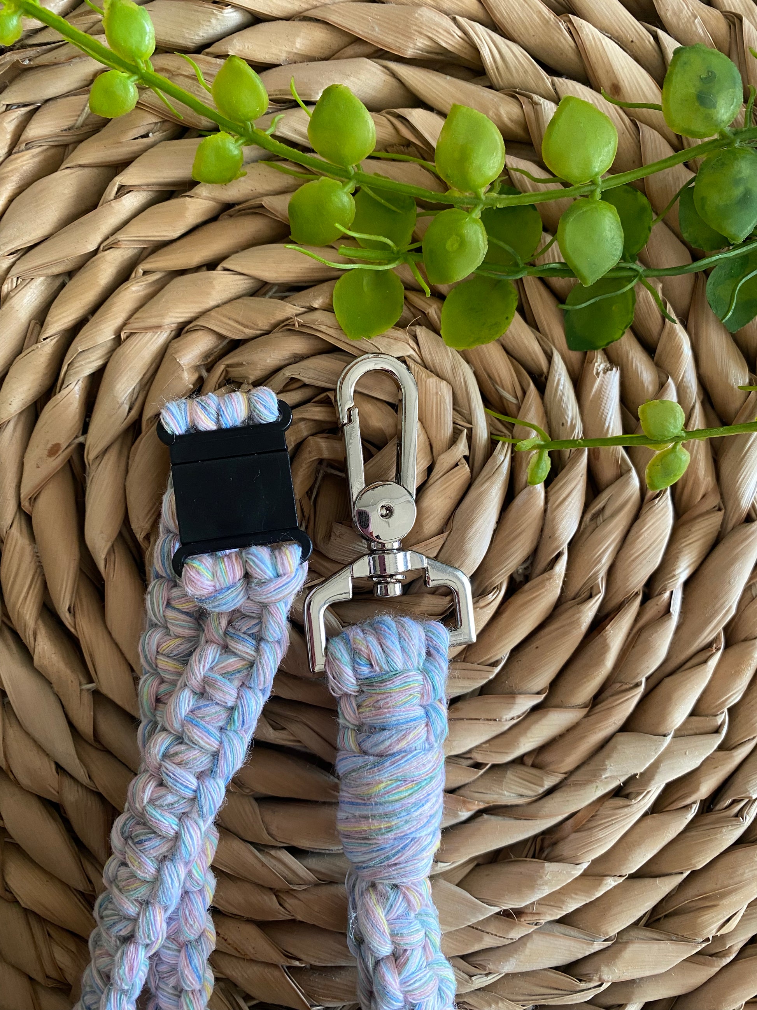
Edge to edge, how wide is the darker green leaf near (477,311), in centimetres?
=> 1.3 centimetres.
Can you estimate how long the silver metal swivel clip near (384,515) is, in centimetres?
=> 5.0 centimetres.
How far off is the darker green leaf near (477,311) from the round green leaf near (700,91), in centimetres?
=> 4.5 centimetres.
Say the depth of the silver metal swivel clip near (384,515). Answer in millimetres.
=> 198 millimetres.
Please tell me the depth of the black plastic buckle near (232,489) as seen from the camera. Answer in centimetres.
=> 19.6 centimetres.
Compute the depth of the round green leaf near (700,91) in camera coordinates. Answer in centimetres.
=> 18.1 centimetres.
